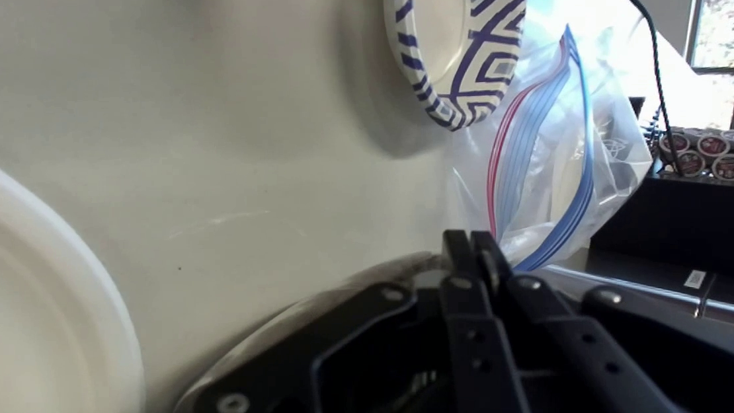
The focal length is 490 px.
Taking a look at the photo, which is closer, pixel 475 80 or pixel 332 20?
pixel 332 20

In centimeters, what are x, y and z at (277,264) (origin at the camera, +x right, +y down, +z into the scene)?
(-4.6, 3.0, 25.2)

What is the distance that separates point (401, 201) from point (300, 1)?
144mm

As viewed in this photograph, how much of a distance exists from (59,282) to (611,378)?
0.163 metres

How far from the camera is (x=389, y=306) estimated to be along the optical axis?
0.115 meters

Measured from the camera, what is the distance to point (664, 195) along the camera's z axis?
0.687 m

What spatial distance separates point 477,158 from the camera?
36.0cm

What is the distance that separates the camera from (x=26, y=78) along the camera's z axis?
0.516 feet

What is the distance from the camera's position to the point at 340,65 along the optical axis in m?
0.264

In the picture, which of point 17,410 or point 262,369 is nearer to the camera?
point 262,369

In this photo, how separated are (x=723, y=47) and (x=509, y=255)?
4640mm

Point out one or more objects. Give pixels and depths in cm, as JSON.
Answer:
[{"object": "silver spoon", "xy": [492, 269], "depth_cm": 14.0}]

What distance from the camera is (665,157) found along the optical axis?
94.6 cm

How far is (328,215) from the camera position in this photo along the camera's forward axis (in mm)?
276

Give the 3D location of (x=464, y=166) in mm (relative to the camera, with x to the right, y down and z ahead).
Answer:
(76, -31, 378)

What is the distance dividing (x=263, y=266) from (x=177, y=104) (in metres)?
0.089

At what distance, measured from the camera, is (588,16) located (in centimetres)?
58.1

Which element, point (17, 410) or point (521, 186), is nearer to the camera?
point (17, 410)
